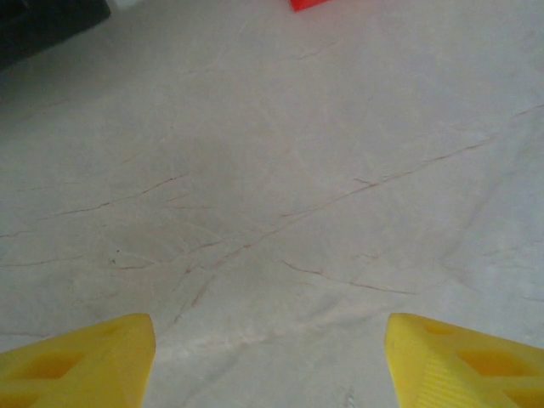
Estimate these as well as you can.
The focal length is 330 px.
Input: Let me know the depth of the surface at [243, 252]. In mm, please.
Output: 122 mm
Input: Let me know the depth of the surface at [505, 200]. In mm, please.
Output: 145 mm
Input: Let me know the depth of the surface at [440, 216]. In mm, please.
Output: 139 mm
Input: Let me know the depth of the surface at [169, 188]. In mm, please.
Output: 114 mm
